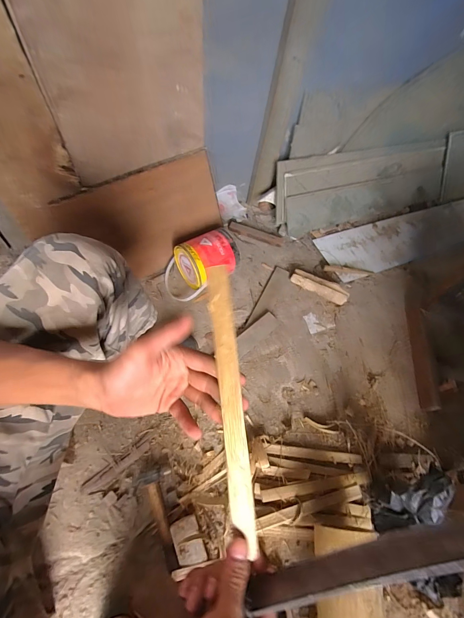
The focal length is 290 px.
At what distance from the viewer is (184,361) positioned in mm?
296

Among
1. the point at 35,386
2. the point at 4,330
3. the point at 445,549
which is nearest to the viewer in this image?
the point at 445,549

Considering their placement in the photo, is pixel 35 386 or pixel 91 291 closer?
pixel 35 386

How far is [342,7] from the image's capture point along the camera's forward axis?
78.6 centimetres

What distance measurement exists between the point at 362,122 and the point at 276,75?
15.75 inches

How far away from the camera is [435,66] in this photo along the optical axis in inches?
41.87

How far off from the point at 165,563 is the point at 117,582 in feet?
0.344

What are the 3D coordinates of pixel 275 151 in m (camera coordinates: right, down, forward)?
(0.154, -0.564, 1.018)

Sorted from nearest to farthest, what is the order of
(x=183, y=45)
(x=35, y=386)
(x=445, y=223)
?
(x=35, y=386) → (x=183, y=45) → (x=445, y=223)

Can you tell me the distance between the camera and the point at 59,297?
0.347 metres

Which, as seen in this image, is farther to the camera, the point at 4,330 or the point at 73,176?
the point at 73,176

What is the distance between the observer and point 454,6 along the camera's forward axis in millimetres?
953

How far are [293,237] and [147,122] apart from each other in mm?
637

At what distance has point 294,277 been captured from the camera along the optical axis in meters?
1.002

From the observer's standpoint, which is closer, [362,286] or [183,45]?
[183,45]

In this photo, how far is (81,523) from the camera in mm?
635

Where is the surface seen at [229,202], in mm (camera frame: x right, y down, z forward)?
(-10, -422, 1128)

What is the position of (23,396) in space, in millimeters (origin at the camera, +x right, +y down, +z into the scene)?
(-211, 88, 289)

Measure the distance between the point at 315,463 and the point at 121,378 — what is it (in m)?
0.633

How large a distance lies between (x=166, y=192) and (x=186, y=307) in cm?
35.5

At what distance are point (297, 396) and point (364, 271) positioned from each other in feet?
1.868

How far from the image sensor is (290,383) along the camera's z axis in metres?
0.825

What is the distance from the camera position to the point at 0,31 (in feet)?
1.579
